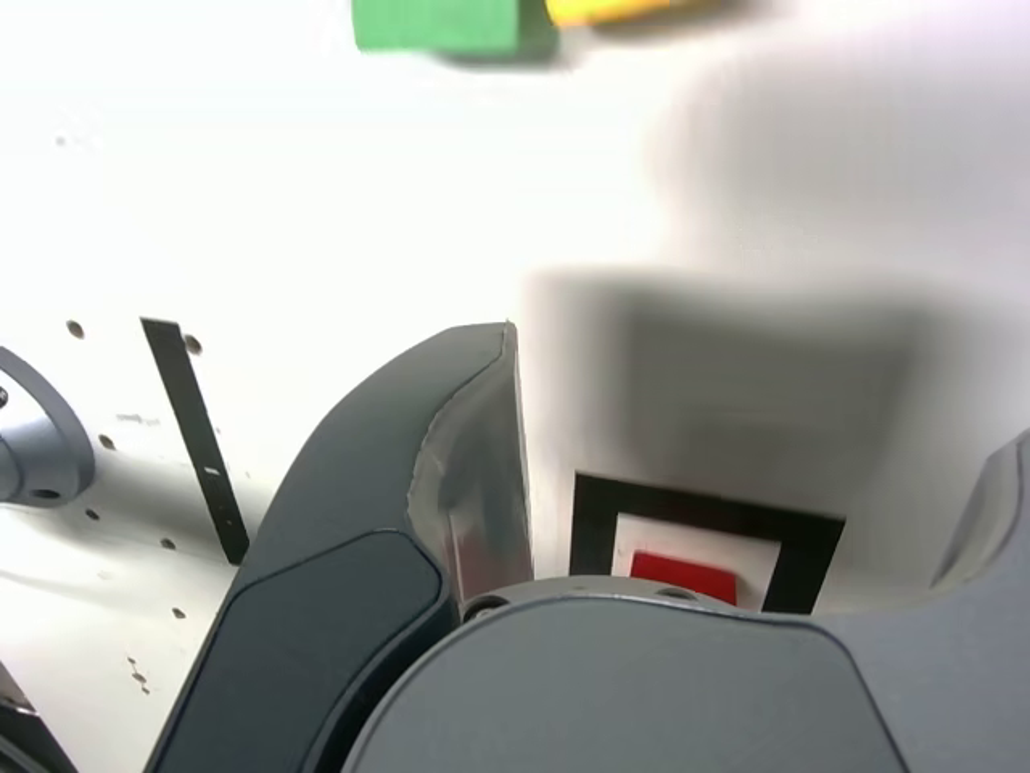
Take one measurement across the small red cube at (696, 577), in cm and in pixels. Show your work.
Real span: about 4.1 cm
Opposite edges: (633, 559), (735, 588)
Span in the image = sqrt((735 - 633)^2 + (588 - 559)^2) = 106 px
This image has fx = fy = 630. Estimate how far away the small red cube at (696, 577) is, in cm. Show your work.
Depth = focal length * real span / span in the image = 630 * 4.1 / 106 = 24.4 cm
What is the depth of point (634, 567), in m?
0.256
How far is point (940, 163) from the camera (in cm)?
15.8
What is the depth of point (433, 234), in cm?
20.8
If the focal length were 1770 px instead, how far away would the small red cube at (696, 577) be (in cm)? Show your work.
Depth = focal length * real span / span in the image = 1770 * 4.1 / 106 = 68.5 cm
